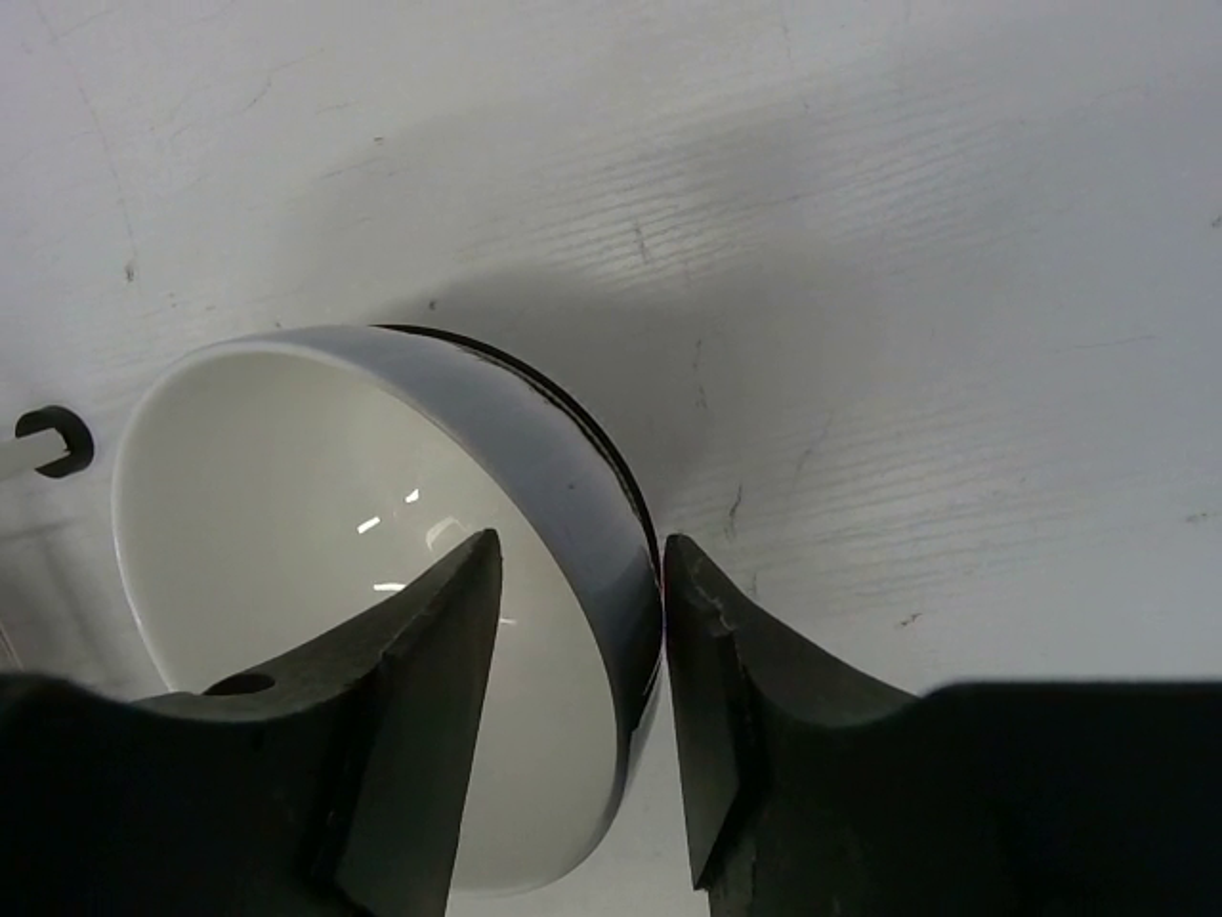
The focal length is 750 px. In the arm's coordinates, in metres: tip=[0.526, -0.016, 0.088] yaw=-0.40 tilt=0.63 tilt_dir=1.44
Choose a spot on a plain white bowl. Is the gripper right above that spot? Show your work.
Plain white bowl: at (302, 467)
Going straight down, the gripper lands at: (637, 462)
Gap right in the picture ~ -0.073 m
Gap up in the picture ~ 0.007 m
Picture right, in the arm's axes = (cos(yaw), sin(yaw)) = (cos(-0.40), sin(-0.40)) = (0.921, -0.389)
Picture up, in the arm's axes = (-sin(yaw), cos(yaw)) = (0.389, 0.921)
Move = gap right * picture right + gap up * picture up = -0.073 * (0.921, -0.389) + 0.007 * (0.389, 0.921) = (-0.065, 0.035) m
Target = tip + move = (0.526, -0.016) + (-0.065, 0.035) = (0.461, 0.019) m
Length of the move = sqrt((-0.065)**2 + 0.035**2) = 0.074 m
Lined up (within 0.02 m)? 0.074 >= 0.02, so no
